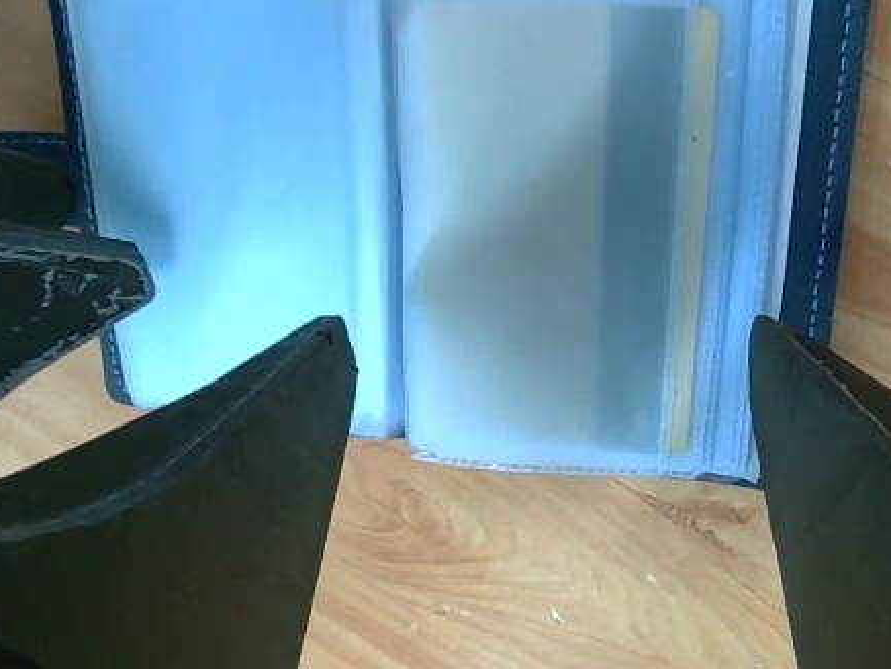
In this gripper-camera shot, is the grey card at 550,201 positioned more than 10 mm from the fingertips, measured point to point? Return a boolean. True
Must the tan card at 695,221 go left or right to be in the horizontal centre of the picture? left
